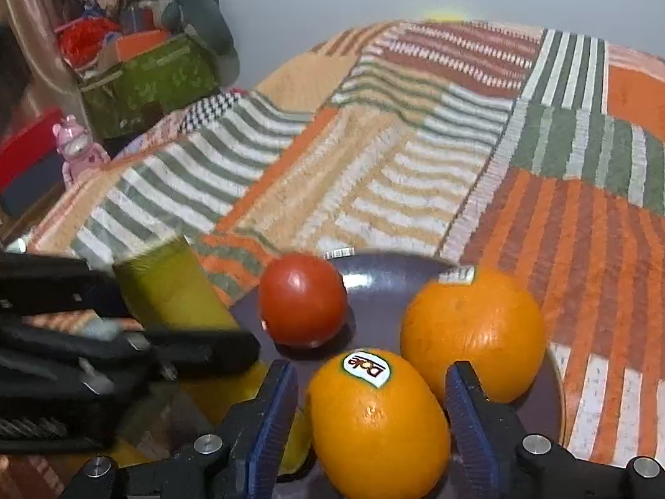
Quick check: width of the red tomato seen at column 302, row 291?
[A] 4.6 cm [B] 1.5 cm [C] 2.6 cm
A
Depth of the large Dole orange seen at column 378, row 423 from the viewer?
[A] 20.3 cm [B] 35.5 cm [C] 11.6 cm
C
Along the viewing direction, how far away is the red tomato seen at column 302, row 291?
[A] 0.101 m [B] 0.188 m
B
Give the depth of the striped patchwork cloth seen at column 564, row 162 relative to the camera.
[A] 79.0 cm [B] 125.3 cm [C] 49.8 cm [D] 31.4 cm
D
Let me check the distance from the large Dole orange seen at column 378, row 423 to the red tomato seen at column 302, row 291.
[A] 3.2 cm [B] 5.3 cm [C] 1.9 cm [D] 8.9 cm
D
